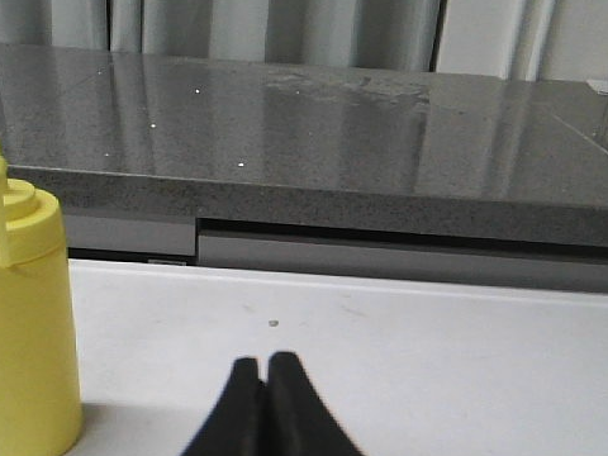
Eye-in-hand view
farthest of the point at (289, 55) and the point at (117, 146) - the point at (289, 55)
farthest of the point at (436, 22) and the point at (155, 214) - the point at (436, 22)
farthest of the point at (278, 53) and the point at (365, 314) - the point at (278, 53)
depth to the point at (397, 14) - 44.4 inches
